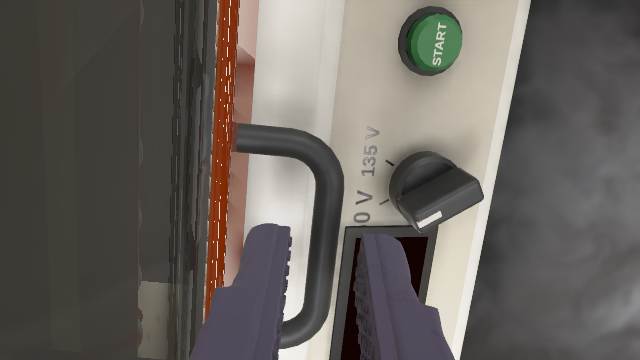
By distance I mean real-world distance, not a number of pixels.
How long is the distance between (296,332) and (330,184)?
0.047 metres

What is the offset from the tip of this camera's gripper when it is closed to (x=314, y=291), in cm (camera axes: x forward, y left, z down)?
(0.6, 0.2, 1.1)

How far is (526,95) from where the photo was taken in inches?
10.01

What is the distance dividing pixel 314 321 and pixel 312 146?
5.2 centimetres

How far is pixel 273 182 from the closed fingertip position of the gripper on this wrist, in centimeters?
4.5

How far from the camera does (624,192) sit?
0.267 metres

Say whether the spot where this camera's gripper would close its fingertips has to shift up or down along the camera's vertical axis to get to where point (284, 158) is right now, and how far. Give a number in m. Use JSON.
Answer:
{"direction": "up", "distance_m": 0.028}

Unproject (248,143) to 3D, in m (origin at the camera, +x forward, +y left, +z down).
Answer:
(0.159, 0.019, -0.010)

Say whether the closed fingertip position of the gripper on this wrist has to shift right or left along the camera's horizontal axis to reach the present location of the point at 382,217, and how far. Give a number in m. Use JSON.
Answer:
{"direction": "right", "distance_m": 0.021}

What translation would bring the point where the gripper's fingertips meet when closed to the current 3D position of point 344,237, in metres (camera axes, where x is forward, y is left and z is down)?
(0.045, -0.008, -0.001)

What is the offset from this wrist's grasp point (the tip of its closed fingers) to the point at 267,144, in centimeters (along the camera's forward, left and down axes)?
(-0.7, 1.5, -3.1)

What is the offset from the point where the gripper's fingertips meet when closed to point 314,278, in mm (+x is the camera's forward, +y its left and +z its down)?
(5, 2, 7)

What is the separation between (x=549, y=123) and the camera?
0.258 m

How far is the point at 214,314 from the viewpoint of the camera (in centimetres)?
11.7

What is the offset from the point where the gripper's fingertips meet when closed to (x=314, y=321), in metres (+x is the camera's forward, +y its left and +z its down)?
(0.009, 0.003, 0.020)

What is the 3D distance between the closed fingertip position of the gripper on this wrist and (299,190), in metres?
0.042

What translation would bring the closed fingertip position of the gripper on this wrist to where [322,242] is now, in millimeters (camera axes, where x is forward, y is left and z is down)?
(1, 0, -4)

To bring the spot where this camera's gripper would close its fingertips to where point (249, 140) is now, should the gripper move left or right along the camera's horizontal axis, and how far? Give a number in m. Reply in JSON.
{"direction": "left", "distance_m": 0.019}

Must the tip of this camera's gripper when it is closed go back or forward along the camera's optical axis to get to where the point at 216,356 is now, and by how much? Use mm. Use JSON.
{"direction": "back", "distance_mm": 63}
